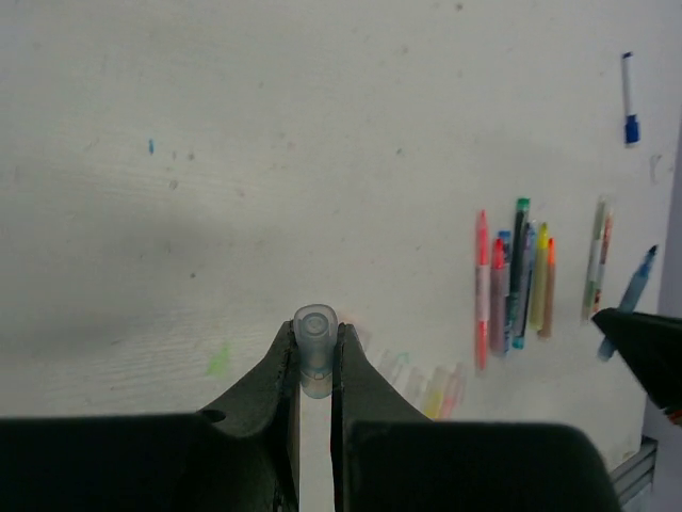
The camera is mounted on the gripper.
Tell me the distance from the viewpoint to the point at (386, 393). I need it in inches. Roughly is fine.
3 in
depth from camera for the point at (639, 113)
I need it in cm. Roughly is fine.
53 cm
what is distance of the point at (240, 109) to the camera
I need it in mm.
214 mm
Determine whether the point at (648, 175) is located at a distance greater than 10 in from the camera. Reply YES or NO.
YES
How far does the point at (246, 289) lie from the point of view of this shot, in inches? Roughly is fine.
9 in
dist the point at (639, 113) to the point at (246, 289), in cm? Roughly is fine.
56 cm
